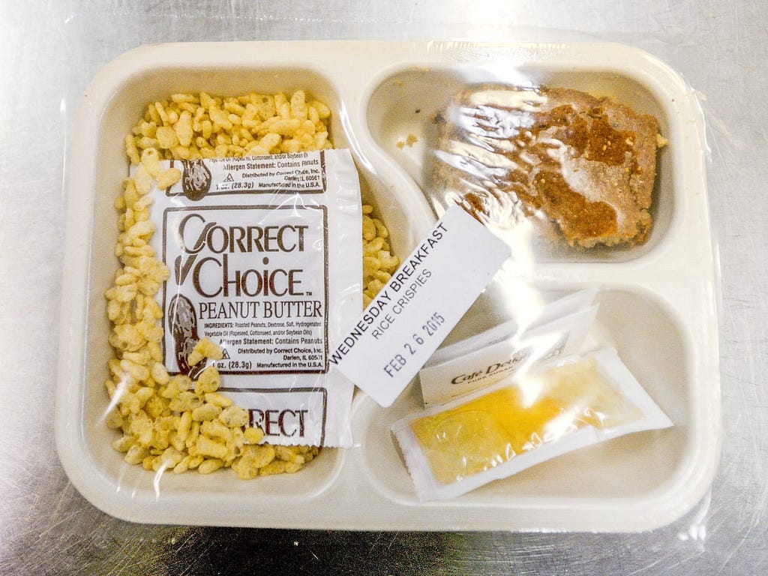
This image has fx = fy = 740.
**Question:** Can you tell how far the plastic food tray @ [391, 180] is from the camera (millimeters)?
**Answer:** approximately 254 mm

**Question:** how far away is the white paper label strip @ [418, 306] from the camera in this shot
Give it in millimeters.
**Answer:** approximately 241 mm

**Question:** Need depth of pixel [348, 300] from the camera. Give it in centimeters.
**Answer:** approximately 24.7 cm

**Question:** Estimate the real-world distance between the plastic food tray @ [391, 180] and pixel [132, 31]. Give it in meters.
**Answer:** approximately 0.114 m

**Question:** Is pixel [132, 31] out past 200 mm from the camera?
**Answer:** yes

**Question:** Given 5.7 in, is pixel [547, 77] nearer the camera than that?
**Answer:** no

